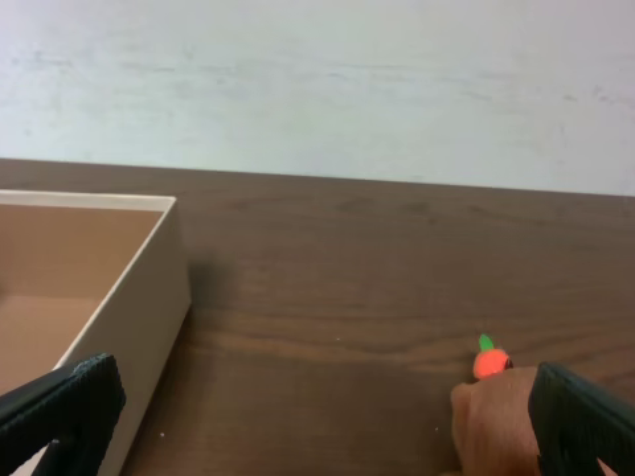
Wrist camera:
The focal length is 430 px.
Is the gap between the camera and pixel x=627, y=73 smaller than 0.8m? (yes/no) yes
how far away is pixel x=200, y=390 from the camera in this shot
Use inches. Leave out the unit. 11.7
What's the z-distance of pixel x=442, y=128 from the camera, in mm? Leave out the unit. 563
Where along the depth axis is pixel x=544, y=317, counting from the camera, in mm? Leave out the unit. 374
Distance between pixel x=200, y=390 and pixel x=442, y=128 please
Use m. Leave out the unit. 0.440
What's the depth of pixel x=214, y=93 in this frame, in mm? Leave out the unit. 555
